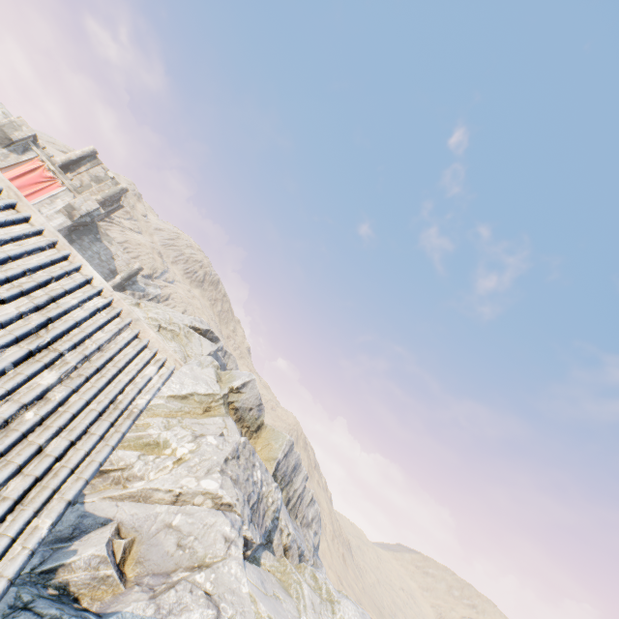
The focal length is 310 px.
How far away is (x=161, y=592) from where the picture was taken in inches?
347

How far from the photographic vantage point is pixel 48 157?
2875 centimetres

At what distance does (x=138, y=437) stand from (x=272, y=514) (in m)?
9.73

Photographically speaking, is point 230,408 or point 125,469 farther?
point 230,408

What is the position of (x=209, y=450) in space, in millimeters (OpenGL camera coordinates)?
(-5140, -7225, -15891)

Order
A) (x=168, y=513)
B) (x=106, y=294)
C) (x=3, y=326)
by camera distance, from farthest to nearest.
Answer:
(x=168, y=513)
(x=106, y=294)
(x=3, y=326)

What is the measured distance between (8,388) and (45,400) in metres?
0.34

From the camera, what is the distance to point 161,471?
1378 centimetres

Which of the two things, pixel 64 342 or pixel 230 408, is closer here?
pixel 64 342

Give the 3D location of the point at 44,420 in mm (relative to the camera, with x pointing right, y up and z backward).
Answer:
(-2597, -1083, -3027)

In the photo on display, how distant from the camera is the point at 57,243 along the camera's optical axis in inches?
157

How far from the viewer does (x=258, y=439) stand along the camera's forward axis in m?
27.4

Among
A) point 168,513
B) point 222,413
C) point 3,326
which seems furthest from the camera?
point 222,413

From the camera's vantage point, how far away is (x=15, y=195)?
3.79 meters

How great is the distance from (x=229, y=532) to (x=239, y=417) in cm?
1497

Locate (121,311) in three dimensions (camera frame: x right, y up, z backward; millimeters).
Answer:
(-2633, -34, -4332)

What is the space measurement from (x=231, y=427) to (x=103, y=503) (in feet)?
35.2

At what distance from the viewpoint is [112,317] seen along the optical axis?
417cm

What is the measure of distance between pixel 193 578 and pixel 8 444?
9.70 m

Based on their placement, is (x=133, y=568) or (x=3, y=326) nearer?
(x=3, y=326)

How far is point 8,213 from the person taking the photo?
12.1 ft

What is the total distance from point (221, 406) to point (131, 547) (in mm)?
14149

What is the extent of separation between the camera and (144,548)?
34.3 ft
